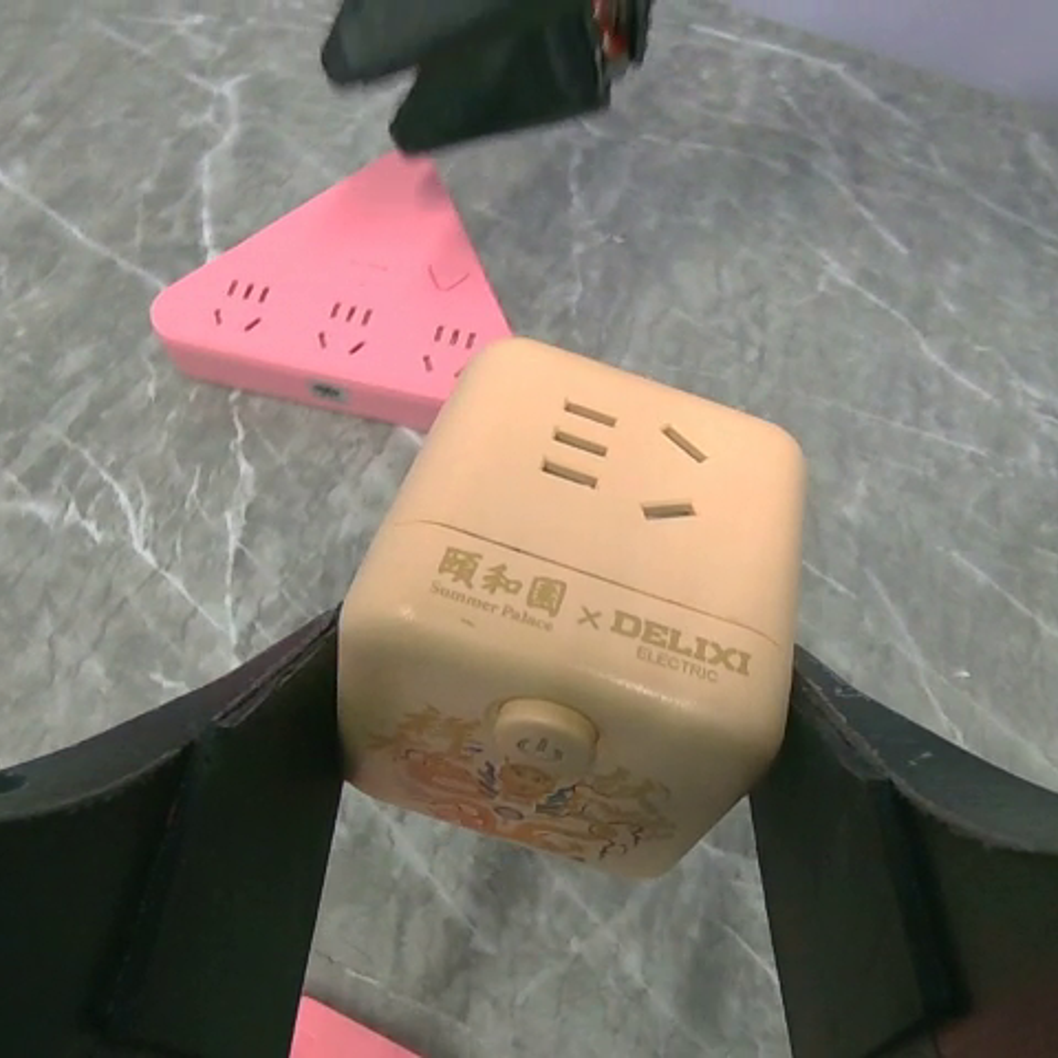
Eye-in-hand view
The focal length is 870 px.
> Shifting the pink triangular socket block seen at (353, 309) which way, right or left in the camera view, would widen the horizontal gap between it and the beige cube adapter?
Left.
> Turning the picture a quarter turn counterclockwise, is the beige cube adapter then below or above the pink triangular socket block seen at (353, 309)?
Above.
